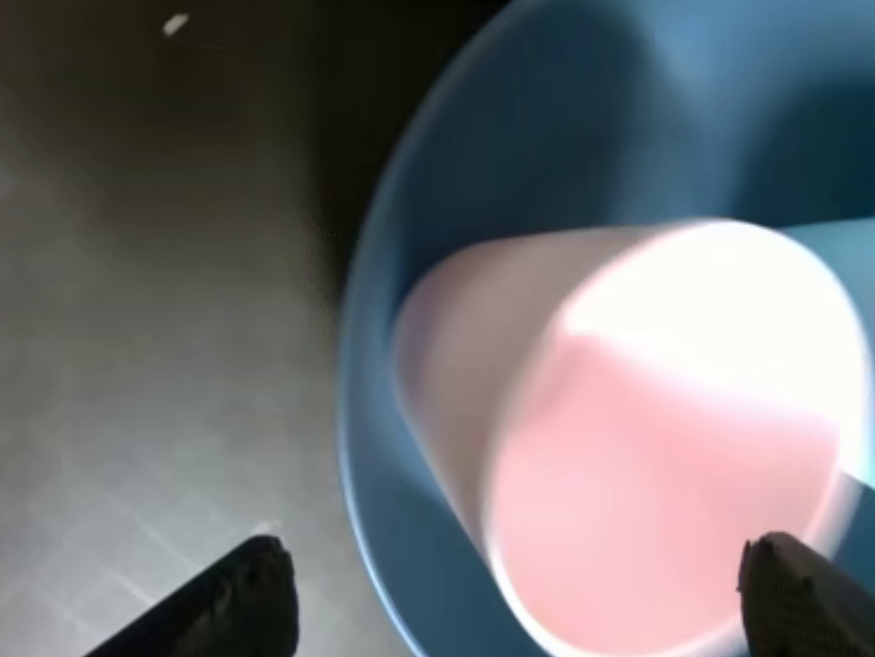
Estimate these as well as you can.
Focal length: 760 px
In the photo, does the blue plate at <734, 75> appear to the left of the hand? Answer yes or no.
No
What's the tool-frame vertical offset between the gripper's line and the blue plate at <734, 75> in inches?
1.6 up
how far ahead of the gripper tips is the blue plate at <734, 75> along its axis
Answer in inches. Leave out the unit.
5.5
